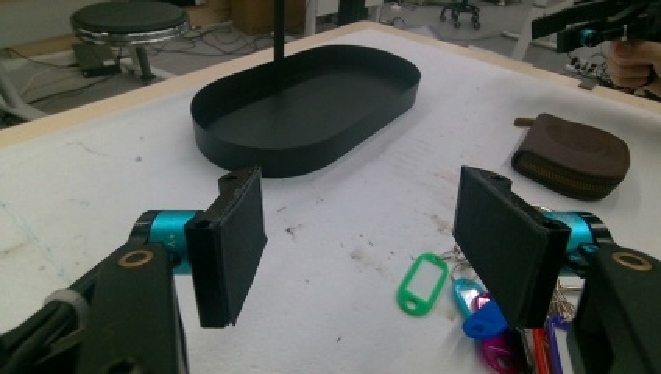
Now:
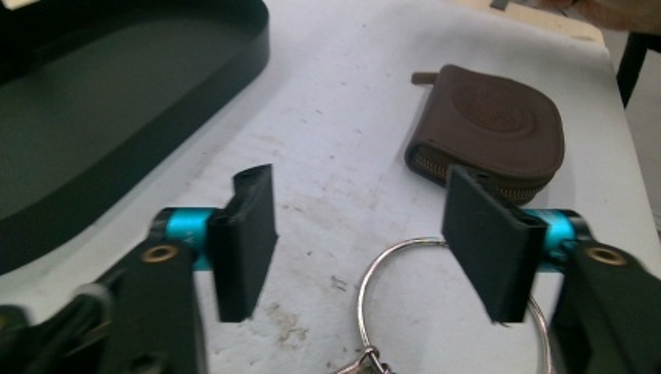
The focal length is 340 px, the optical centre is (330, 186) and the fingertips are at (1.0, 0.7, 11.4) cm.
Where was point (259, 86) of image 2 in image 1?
[410, 115]
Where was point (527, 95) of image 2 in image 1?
[603, 135]
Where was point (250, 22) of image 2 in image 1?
[405, 81]
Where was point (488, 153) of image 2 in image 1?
[572, 160]
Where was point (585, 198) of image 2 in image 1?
[648, 201]
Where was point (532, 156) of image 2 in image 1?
[605, 166]
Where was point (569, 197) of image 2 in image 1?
[635, 198]
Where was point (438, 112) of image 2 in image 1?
[536, 136]
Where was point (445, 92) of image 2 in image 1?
[541, 127]
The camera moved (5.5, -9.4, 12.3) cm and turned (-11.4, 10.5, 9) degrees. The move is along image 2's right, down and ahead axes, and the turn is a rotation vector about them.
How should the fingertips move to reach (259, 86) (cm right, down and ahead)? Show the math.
Same point in image 1: (410, 115)
Lens distortion: small
With the camera's turn undone = (410, 115) rotated by (11.4, -10.5, -9) degrees = (331, 36)
Disparity in x = 331 - 259 = 72 px
Pixels from centre = 331 - 330 = 1 px
Depth = (focal length * move right - pixels from centre * move ahead) / disparity = (340 * 5.5 - 1 * 12.3) / 72 = (1870 - 12.3) / 72 = 1857.7 / 72 = 25.8 cm
Right of the camera = (x - centre x) * depth / focal length = (259 - 330) * 25.8 / 340 = -5.4 cm
Down from the camera = (y - centre y) * depth / focal length = (86 - 186) * 25.8 / 340 = -7.6 cm
Offset = (right, down, depth) - fingertips = (-5.4, -7.6, 25.8) - (1.0, 0.7, 11.4) = (-6.4, -8.3, 14.4) cm
Between the fingers? no
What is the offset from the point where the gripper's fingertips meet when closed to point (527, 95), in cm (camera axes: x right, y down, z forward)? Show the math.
Same point in image 1: (603, 135)
Lens distortion: small
With the camera's turn undone = (603, 135) rotated by (11.4, -10.5, -9) degrees = (510, 37)
Disparity in y = 37 - 95 = -58 px
Pixels from centre = 37 - 186 = -149 px
Depth = (focal length * move down - pixels from centre * move ahead) / disparity = (340 * (-9.4) - (-149) * 12.3) / (-58) = (-3196 - (-1832.7)) / (-58) = -1363.3 / (-58) = 23.5 cm
Right of the camera: about 13.7 cm
Down from the camera: about -6.4 cm
Offset = (right, down, depth) - fingertips = (13.7, -6.4, 23.5) - (1.0, 0.7, 11.4) = (12.7, -7.1, 12.1) cm
Between the fingers? no
